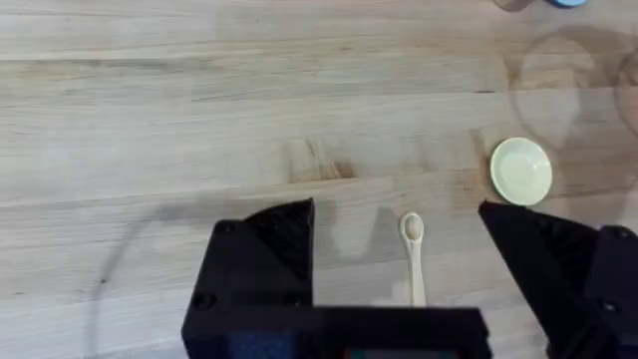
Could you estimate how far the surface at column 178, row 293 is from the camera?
The camera is separated from the surface at column 178, row 293 by 34.1 centimeters.
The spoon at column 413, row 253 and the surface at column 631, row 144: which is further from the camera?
Of the spoon at column 413, row 253 and the surface at column 631, row 144, the one sitting further away is the surface at column 631, row 144.
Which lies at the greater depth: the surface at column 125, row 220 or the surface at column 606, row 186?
Comparing how far the surface at column 125, row 220 and the surface at column 606, row 186 are from the camera, the farther is the surface at column 606, row 186.
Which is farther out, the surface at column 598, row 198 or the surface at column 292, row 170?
Of the surface at column 598, row 198 and the surface at column 292, row 170, the camera is farther from the surface at column 598, row 198.
